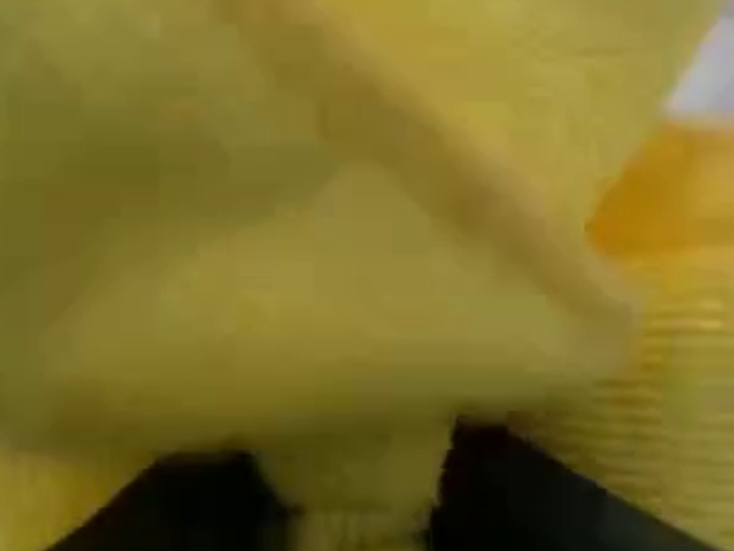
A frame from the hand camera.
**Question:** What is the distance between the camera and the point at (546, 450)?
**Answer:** Approx. 3.4 in

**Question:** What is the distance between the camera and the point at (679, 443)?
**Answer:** Approx. 3.5 in

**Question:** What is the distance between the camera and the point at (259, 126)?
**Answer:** Approx. 2.5 in

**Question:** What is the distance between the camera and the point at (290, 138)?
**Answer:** Approx. 2.5 in

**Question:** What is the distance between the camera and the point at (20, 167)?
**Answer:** Approx. 2.4 in

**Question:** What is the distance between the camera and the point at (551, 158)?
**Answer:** Approx. 3.0 in

